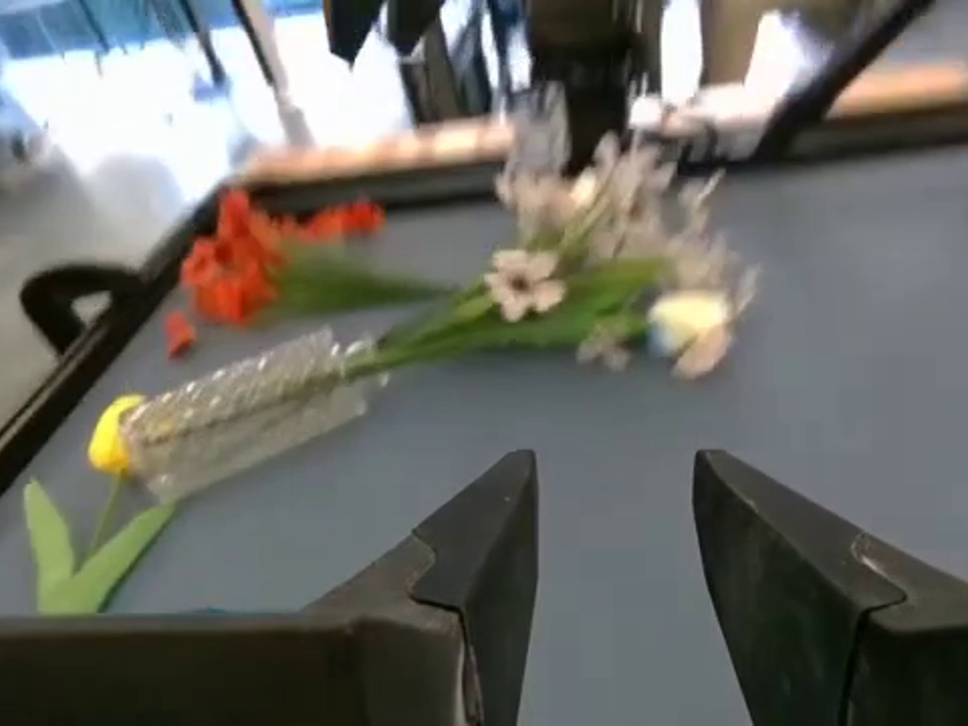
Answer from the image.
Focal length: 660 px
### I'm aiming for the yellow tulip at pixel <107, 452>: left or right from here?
left

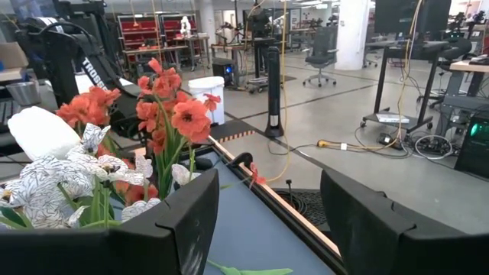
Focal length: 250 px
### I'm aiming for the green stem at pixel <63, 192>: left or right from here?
left

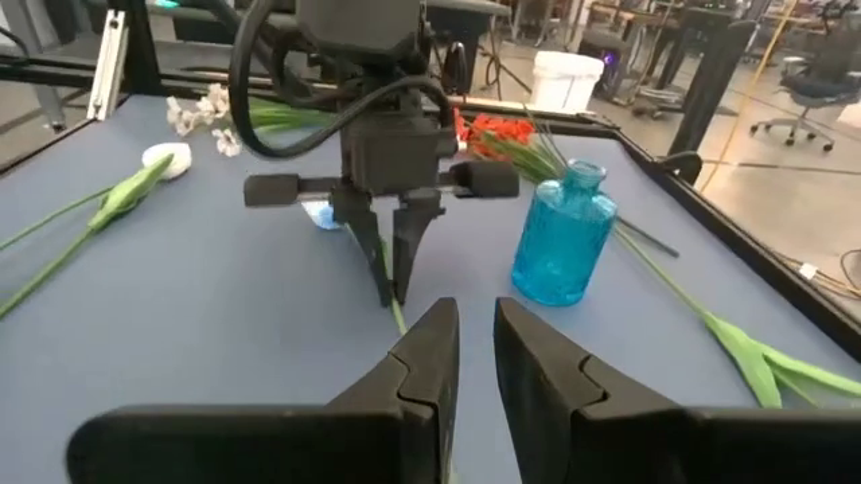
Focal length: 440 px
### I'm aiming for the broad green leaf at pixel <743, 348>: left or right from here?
right

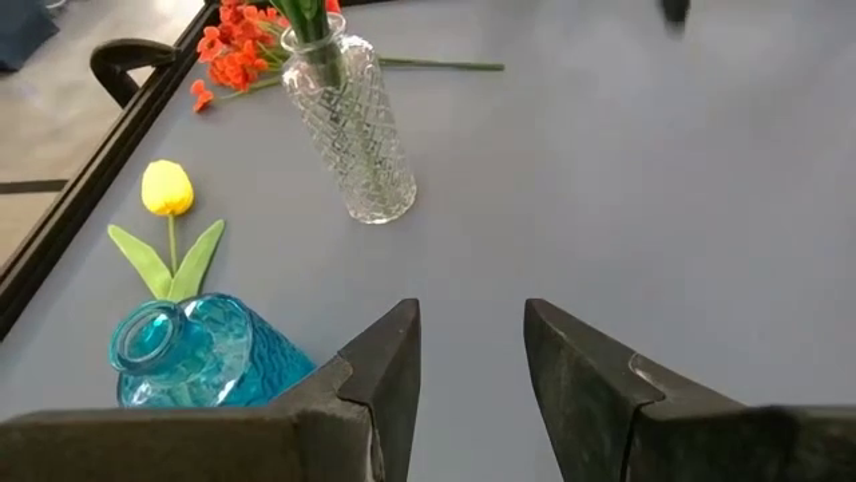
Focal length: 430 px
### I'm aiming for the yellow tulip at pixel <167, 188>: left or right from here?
left

